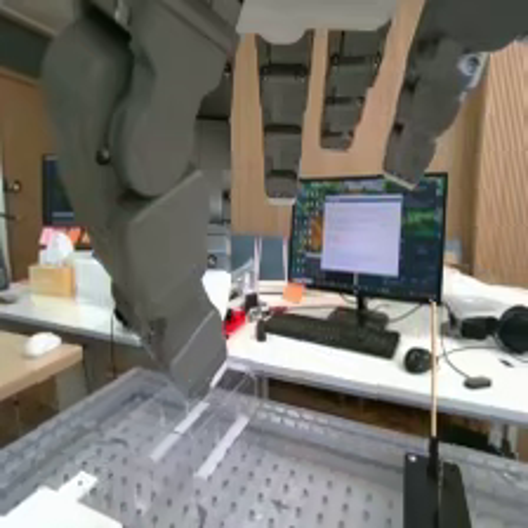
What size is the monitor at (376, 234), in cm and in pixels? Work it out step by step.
Real span ≈ 52.3 cm
Edges: (292, 231), (443, 238)
Span in the image = √((443 - 292)² + (238 - 231)²) = 151 px
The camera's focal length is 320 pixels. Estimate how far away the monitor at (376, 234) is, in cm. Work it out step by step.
Depth = focal length × real span / span in the image = 320 × 52.3 / 151 = 110.8 cm
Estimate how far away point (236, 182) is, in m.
3.16
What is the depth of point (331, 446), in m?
0.47
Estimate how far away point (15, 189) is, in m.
3.56
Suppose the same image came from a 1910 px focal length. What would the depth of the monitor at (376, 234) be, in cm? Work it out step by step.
Depth = focal length × real span / span in the image = 1910 × 52.3 / 151 = 661.5 cm
